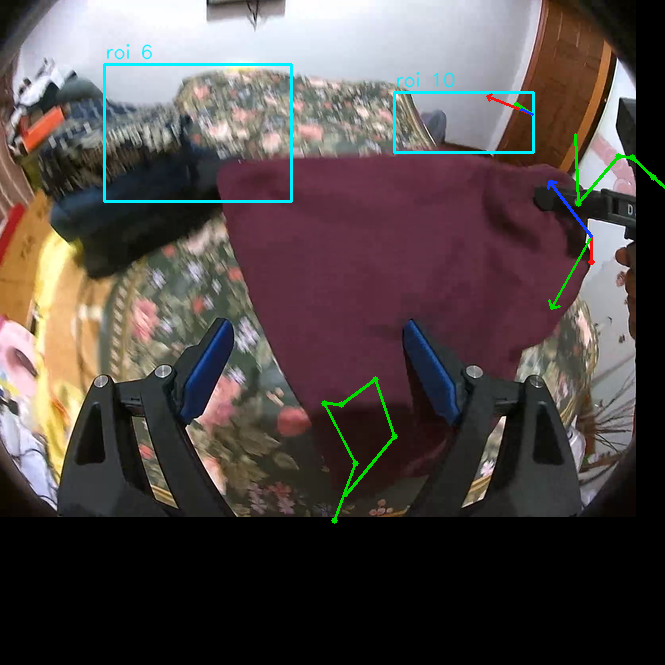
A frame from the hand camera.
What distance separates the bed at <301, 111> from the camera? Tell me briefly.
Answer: The bed at <301, 111> sits 0.508 m from the camera.
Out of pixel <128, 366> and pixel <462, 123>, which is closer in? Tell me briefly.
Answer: Between pixel <128, 366> and pixel <462, 123>, the lens is nearest to pixel <128, 366>.
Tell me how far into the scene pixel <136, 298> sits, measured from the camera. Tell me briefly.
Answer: Seen from the camera, pixel <136, 298> lies at a depth of 0.237 m.
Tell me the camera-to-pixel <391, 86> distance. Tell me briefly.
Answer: The range from the camera to pixel <391, 86> is 0.637 m.
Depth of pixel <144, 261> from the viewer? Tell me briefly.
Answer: The distance between the lens and pixel <144, 261> is 0.279 m.
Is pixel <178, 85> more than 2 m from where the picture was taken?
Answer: no
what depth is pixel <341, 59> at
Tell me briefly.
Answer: Pixel <341, 59> appears at a camera distance of 1.014 m.
